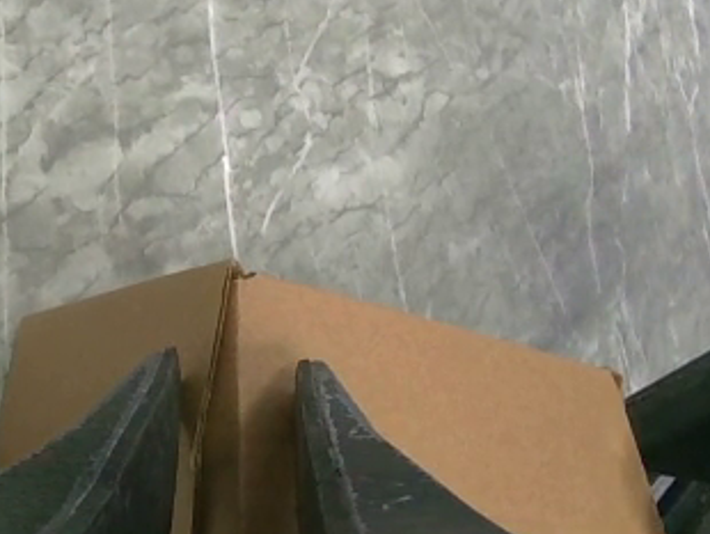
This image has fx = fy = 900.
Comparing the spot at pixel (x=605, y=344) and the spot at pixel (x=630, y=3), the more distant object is the spot at pixel (x=630, y=3).
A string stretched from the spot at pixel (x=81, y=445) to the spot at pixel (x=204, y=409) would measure 4.6 cm.
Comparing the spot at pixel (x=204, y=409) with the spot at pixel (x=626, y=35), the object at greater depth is the spot at pixel (x=626, y=35).
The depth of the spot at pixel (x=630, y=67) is 50.9 cm.
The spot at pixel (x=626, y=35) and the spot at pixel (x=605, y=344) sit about 18.8 cm from each other.
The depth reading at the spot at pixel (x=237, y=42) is 30.4 cm.
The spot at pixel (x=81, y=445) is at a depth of 9.9 cm.
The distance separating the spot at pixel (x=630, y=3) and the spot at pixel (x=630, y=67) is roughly 4.4 cm.
